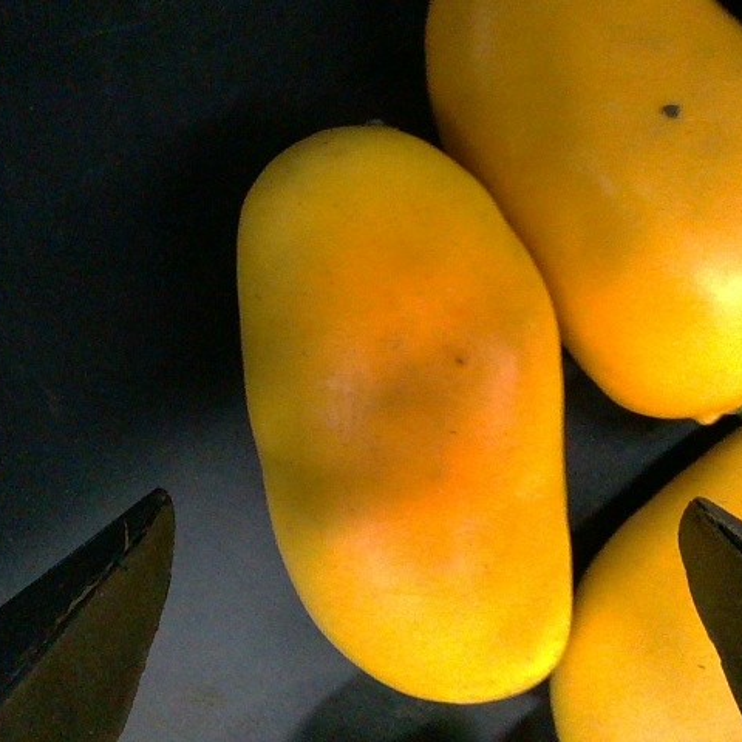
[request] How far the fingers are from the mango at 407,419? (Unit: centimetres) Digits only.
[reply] 1.6
